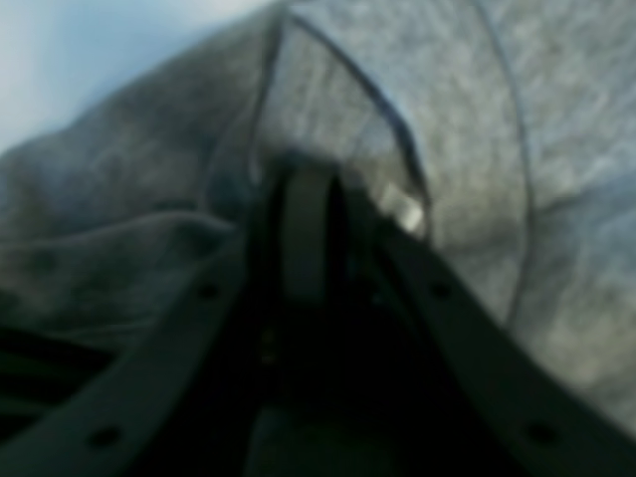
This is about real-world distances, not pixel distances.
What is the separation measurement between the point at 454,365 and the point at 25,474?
0.159ft

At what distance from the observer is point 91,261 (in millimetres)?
133

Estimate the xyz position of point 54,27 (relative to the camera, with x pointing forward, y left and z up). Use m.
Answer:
(0.143, 0.069, 0.055)

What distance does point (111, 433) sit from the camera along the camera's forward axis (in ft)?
0.198

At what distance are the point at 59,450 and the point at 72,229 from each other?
3.38 inches

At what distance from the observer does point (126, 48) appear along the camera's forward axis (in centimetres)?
14.1

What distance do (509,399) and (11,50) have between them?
148 millimetres

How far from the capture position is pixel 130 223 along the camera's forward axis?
5.18 inches

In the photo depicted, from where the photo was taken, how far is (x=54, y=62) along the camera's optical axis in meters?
0.144

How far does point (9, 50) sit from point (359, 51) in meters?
0.094

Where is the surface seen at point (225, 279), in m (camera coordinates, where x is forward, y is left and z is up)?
(0.089, 0.015, -0.007)

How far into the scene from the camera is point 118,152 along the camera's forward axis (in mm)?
130

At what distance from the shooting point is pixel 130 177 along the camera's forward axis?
13.1cm

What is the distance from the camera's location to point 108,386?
2.64 inches

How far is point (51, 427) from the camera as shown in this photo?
0.198 feet

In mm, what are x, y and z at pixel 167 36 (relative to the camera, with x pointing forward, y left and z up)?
(139, 38, 51)

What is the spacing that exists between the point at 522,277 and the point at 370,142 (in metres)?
0.046
